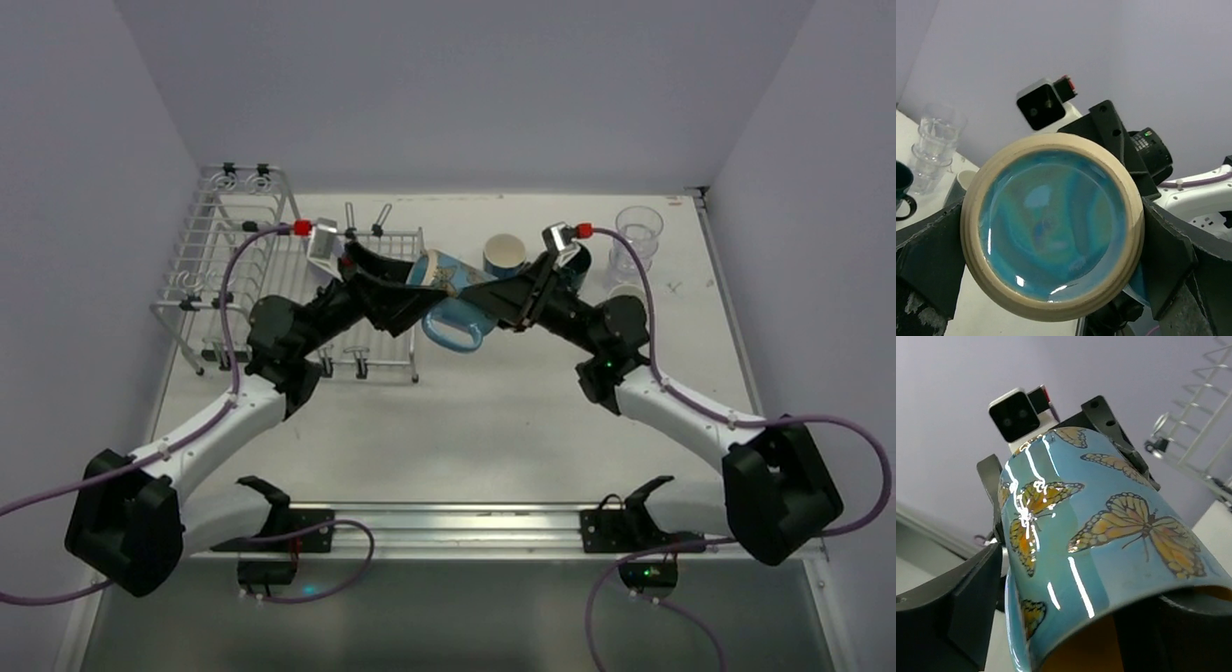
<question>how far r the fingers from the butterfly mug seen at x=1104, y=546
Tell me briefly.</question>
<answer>It's 61 millimeters.</answer>
